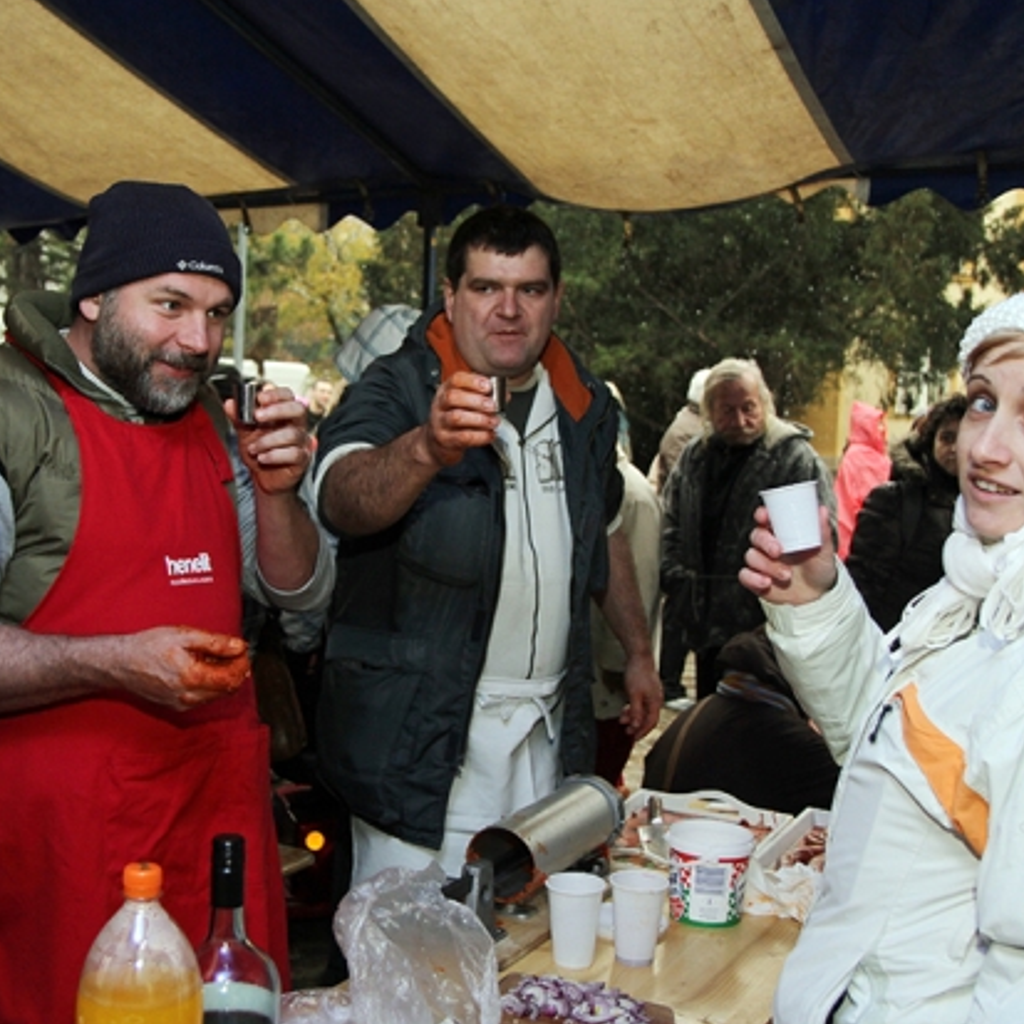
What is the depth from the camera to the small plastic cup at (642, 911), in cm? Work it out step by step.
Edges: (638, 867), (638, 967)
True size across the view ≈ 17.7 cm
Size in pixels = 967 - 867 = 100 px
Focal length ≈ 1320 px
Distance from the camera = focal length × true size / size in pixels = 1320 × 17.7 / 100 = 233.6 cm
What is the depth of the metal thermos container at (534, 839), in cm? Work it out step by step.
Edges: (467, 863), (603, 780)
True size across the view ≈ 30.6 cm
Size in pixels = √((603 - 467)² + (863 - 780)²) = 159 px
Distance from the camera = focal length × true size / size in pixels = 1320 × 30.6 / 159 = 254.0 cm
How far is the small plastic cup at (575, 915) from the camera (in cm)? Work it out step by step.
Edges: (575, 871), (575, 970)
True size across the view ≈ 17.6 cm
Size in pixels = 970 - 871 = 99 px
Distance from the camera = focal length × true size / size in pixels = 1320 × 17.6 / 99 = 234.7 cm
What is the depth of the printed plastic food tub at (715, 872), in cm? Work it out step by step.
Edges: (709, 819), (709, 926)
True size across the view ≈ 21.0 cm
Size in pixels = 926 - 819 = 107 px
Distance from the camera = focal length × true size / size in pixels = 1320 × 21.0 / 107 = 259.1 cm
